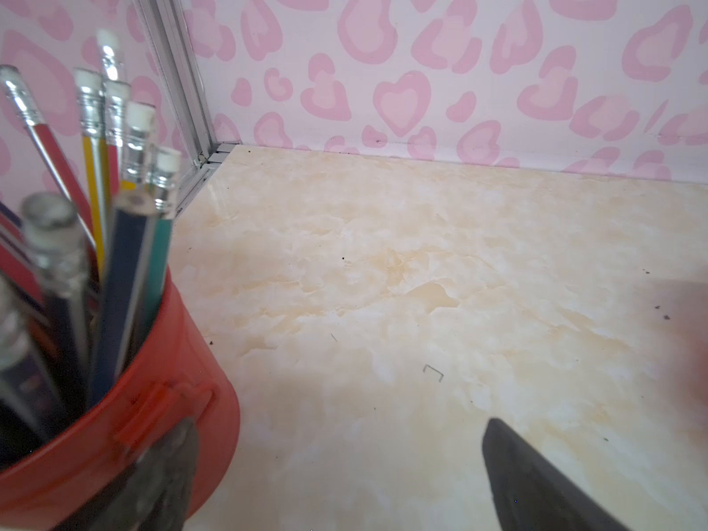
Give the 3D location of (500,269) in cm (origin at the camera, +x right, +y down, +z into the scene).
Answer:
(13.3, 0.3, 28.1)

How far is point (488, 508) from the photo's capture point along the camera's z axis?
16.4 centimetres

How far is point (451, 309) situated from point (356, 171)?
216 mm

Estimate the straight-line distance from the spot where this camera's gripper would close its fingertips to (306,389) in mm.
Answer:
111

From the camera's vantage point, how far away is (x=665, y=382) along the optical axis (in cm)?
21.7

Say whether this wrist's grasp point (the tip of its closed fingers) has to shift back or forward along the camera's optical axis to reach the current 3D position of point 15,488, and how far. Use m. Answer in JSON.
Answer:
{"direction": "back", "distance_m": 0.024}

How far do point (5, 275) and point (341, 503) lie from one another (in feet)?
0.569

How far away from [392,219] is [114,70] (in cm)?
25.6

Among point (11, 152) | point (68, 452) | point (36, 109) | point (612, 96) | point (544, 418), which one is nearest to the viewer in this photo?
point (68, 452)

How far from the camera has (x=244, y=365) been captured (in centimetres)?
20.7

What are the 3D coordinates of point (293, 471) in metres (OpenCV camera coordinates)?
(-0.035, 0.110, 0.168)

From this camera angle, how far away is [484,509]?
0.163 m

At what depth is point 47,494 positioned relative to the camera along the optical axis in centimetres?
7.8

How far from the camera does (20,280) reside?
0.095 m

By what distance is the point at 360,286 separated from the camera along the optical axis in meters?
0.260

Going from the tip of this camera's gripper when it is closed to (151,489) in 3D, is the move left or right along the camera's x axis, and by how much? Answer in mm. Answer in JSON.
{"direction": "left", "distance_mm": 43}

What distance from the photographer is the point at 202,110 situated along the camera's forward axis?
420 millimetres

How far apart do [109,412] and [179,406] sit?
29 mm

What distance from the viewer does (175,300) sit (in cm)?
11.0

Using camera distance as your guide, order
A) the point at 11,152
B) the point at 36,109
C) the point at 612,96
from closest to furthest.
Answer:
the point at 36,109, the point at 11,152, the point at 612,96

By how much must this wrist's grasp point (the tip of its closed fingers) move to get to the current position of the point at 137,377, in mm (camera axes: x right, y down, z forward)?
(-60, -19, -8)

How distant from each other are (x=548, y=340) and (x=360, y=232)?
18.0cm

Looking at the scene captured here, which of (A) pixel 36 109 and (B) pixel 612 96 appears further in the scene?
(B) pixel 612 96

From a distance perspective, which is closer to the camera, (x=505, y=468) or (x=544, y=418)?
(x=505, y=468)

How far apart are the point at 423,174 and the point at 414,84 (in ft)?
0.349

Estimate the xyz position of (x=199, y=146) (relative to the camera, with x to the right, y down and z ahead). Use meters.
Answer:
(-0.233, -0.167, 0.434)

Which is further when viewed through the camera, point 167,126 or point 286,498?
point 167,126
